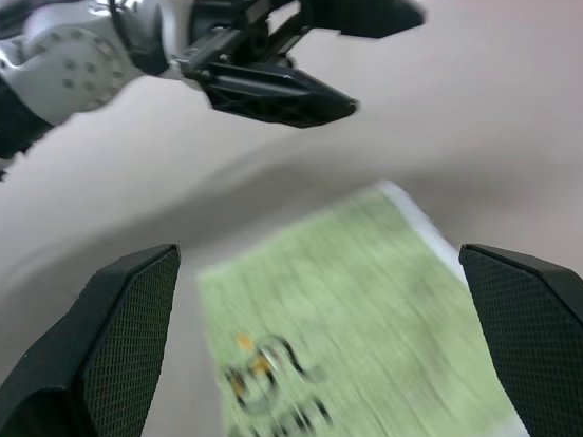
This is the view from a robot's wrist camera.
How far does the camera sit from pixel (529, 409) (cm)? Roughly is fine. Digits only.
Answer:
8
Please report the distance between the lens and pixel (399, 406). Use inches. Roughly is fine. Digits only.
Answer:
7
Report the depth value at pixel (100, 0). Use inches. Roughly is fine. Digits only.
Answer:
9
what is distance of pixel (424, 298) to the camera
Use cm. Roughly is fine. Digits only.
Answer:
22
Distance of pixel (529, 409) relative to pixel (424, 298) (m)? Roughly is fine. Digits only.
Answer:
0.15
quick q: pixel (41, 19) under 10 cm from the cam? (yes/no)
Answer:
No.
